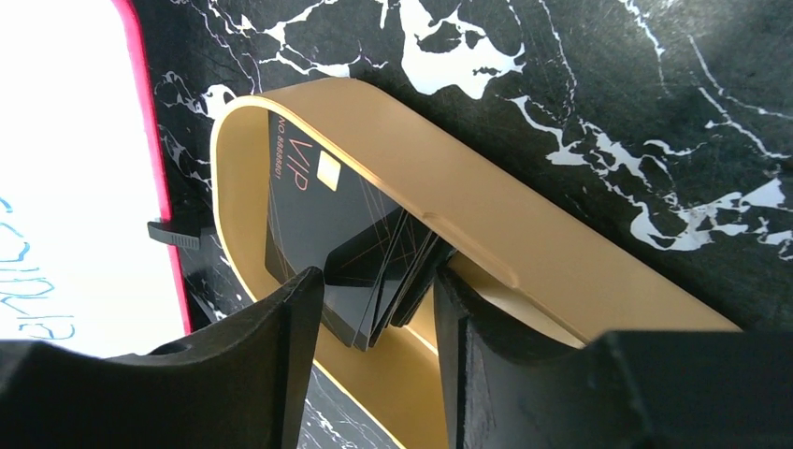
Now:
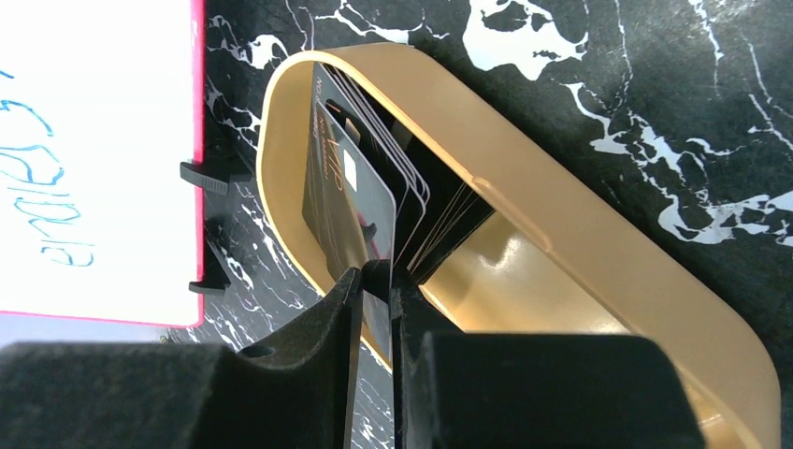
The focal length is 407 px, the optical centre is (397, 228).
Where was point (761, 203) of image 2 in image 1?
[734, 201]
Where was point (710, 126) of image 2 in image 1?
[665, 126]
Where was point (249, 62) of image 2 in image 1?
[205, 113]
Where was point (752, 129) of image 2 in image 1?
[709, 124]
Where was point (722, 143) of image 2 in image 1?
[681, 142]
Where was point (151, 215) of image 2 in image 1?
[128, 278]
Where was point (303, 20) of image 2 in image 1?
[248, 65]
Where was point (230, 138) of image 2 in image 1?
[199, 191]
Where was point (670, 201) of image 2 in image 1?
[639, 209]
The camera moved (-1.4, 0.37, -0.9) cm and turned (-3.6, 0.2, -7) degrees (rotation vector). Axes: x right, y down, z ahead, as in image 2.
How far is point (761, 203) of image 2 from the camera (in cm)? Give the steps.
In image 1: (734, 201)
Lens distortion: small
Corrected for the turn = (734, 201) rotated by (3.6, -0.2, 7) degrees = (735, 217)
Disparity in x = 735 − 761 = -26 px
Pixels from centre = 735 − 397 = 338 px
Depth = (focal length × move right − pixels from centre × move ahead) / disparity = (407 × (-1.4) − 338 × (-0.9)) / (-26) = (-569.8 − (-304.2)) / (-26) = -265.6 / (-26) = 10.2 cm
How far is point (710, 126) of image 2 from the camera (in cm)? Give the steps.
In image 1: (665, 126)
Lens distortion: small
Corrected for the turn = (665, 126) rotated by (3.6, -0.2, 7) degrees = (679, 133)
Disparity in x = 679 − 710 = -31 px
Pixels from centre = 679 − 397 = 282 px
Depth = (focal length × move right − pixels from centre × move ahead) / disparity = (407 × (-1.4) − 282 × (-0.9)) / (-31) = (-569.8 − (-253.8)) / (-31) = -316 / (-31) = 10.2 cm
